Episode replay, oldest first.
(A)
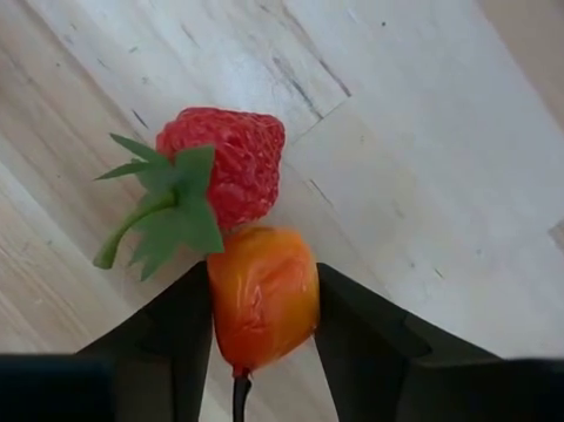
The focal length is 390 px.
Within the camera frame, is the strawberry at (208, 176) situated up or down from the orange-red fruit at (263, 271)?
up
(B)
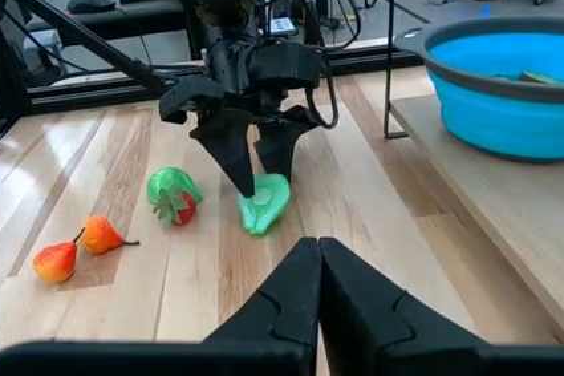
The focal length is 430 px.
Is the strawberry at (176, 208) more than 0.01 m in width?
yes
